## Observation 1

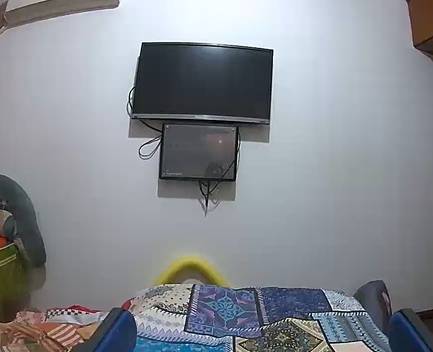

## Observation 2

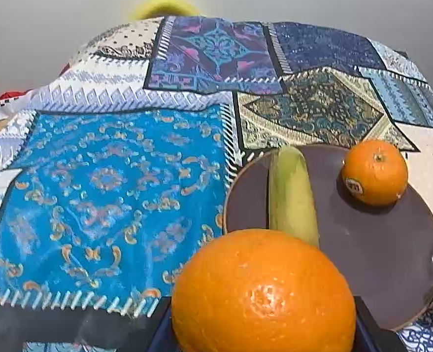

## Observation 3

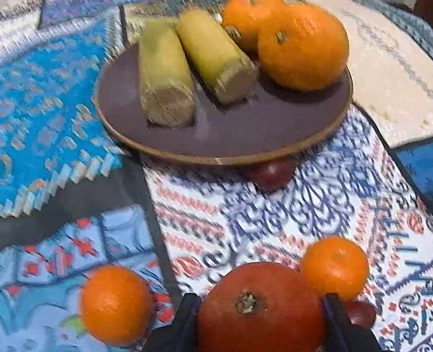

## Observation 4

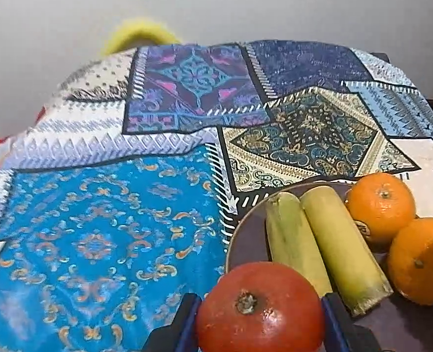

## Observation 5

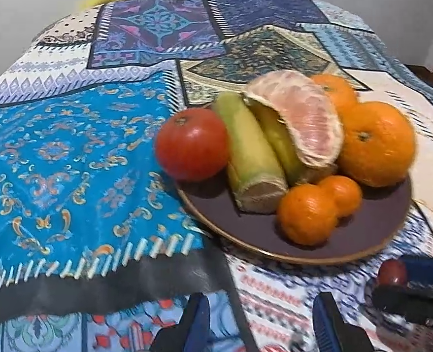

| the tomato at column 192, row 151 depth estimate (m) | 0.18 |
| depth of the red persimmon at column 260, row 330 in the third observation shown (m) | 0.09 |
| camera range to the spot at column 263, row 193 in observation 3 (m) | 0.18 |
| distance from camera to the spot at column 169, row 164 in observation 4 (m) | 0.34 |
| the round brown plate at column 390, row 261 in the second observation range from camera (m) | 0.22 |
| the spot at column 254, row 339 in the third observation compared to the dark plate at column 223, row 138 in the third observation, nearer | spot at column 254, row 339 in the third observation |
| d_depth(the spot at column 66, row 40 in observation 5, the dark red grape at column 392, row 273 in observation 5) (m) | 0.25 |
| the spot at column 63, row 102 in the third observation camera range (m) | 0.22 |
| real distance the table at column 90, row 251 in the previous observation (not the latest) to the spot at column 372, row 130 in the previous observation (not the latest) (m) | 0.38 |
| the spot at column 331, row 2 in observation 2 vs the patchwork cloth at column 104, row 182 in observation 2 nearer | patchwork cloth at column 104, row 182 in observation 2 |
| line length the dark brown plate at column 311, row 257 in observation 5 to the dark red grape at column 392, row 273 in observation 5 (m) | 0.05 |
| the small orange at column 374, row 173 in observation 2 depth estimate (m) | 0.23 |
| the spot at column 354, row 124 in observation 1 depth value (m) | 1.67 |
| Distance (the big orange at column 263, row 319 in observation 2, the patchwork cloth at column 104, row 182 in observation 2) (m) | 0.23 |
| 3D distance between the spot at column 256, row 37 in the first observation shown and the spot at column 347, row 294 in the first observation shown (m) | 1.66 |
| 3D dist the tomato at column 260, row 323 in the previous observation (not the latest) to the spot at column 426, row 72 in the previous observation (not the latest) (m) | 2.05 |
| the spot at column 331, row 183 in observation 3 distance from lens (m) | 0.17 |
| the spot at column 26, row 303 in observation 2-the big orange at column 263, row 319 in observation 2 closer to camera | big orange at column 263, row 319 in observation 2 |
